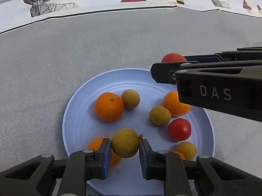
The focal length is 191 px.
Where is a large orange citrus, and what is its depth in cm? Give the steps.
Location: (108, 106)
Endpoints: (94, 102), (123, 112)
Size in pixels = √((123 − 94)² + (112 − 102)²) = 31 px
Actual size ≈ 3.9 cm
Distance from the camera = focal length × actual size ÷ size in pixels = 191 × 3.9 ÷ 31 = 24.0 cm
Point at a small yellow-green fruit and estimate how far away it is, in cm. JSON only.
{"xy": [130, 99], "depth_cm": 26.2}
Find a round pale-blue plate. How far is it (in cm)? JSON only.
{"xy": [80, 105], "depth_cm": 25.1}
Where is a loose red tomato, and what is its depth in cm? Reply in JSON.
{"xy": [179, 129], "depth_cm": 24.3}
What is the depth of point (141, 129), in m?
0.26
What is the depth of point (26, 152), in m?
0.21
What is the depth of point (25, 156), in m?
0.21
